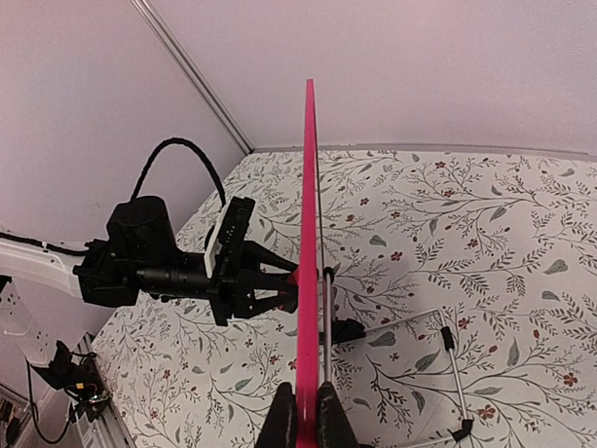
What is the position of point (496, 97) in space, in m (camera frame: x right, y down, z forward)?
(0.305, -0.195, 0.424)

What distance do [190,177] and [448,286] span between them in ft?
2.53

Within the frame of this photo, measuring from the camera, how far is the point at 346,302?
43.3 cm

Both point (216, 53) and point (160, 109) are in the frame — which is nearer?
point (216, 53)

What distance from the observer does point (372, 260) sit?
459mm

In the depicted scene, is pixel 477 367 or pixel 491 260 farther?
pixel 491 260

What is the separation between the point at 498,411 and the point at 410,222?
293 mm

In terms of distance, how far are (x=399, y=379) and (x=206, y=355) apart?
0.31 meters

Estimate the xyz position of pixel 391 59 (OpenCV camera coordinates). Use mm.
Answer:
(154, -275, 496)

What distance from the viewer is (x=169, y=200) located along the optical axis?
2.921ft

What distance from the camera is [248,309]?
36.2 centimetres

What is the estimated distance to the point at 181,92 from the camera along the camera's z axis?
2.808 ft

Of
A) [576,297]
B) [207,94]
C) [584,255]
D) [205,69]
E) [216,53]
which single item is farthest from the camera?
[207,94]

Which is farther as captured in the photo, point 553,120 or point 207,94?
point 207,94

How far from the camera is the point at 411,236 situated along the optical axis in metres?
0.45

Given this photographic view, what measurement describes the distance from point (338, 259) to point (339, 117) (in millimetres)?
339

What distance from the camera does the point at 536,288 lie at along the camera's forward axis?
0.986ft

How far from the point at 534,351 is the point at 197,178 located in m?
0.90

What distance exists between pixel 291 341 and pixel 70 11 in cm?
91.9

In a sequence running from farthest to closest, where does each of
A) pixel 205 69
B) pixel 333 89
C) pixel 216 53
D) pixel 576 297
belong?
1. pixel 205 69
2. pixel 216 53
3. pixel 333 89
4. pixel 576 297

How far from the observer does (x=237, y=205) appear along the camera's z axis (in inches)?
12.77

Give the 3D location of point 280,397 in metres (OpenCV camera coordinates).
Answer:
(-0.005, 0.046, 0.080)

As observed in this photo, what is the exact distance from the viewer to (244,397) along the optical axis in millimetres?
401
